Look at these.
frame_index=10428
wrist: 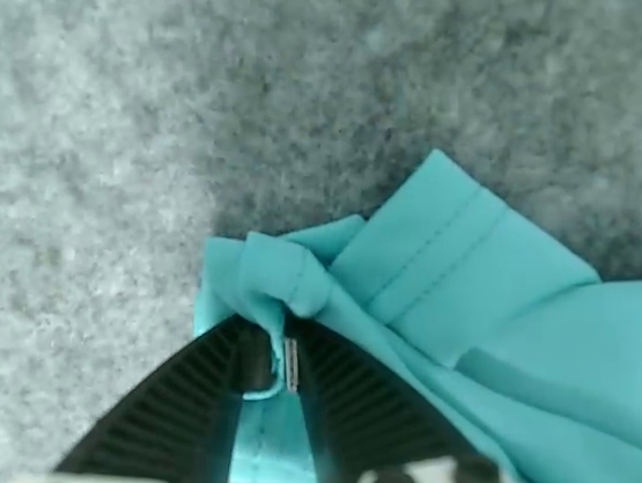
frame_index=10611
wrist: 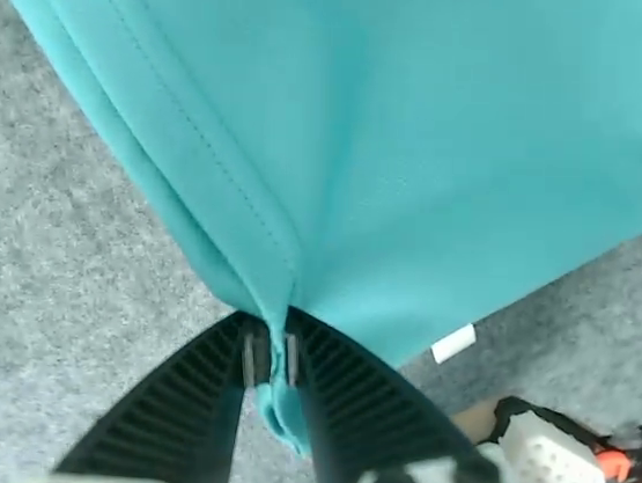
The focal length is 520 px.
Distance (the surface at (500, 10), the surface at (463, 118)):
3.2 cm
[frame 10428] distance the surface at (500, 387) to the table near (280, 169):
6.9 cm
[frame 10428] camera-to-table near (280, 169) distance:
10.5 cm
